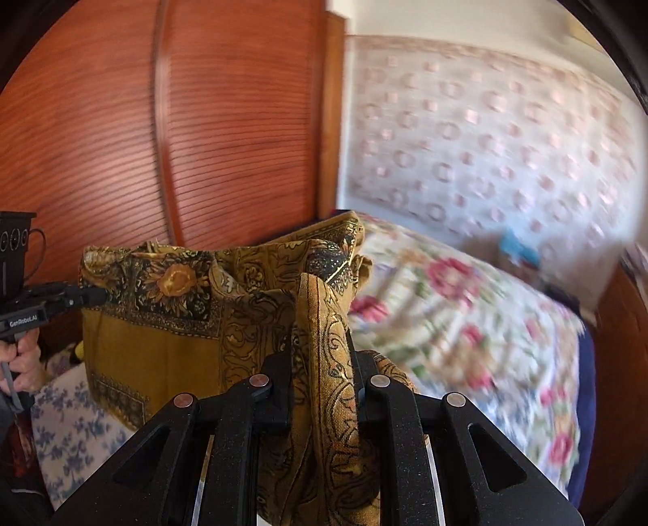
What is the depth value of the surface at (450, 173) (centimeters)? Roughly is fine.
Roughly 148 centimeters from the viewpoint.
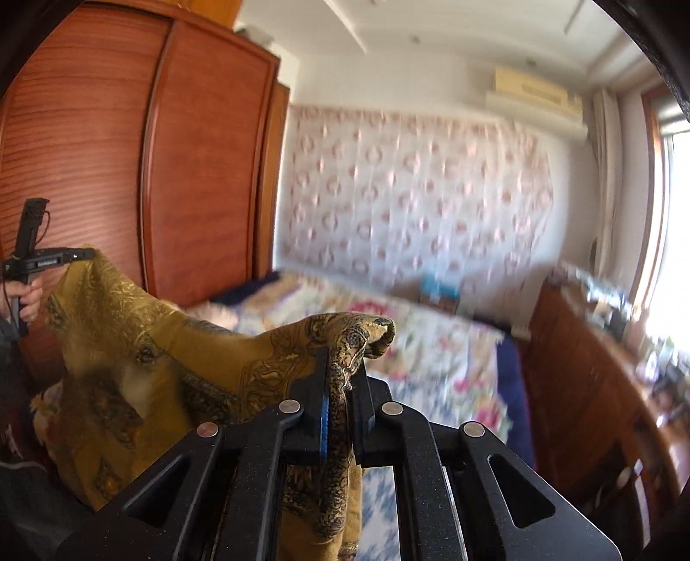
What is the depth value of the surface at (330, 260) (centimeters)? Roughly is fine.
Roughly 236 centimeters from the viewpoint.
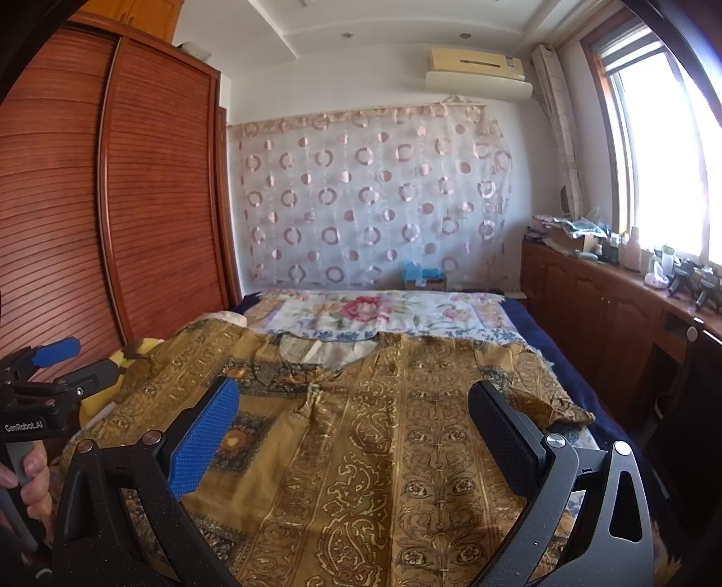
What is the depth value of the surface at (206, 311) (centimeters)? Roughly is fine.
Roughly 122 centimeters from the viewpoint.
